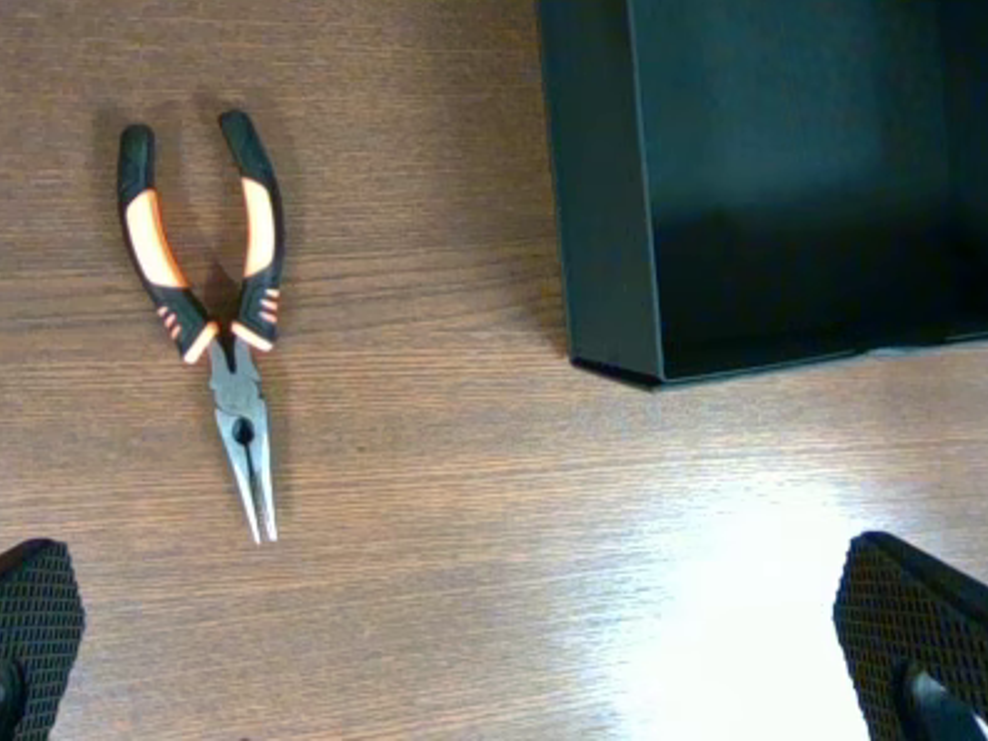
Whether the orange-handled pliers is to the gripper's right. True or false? False
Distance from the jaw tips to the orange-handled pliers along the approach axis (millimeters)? 192 mm
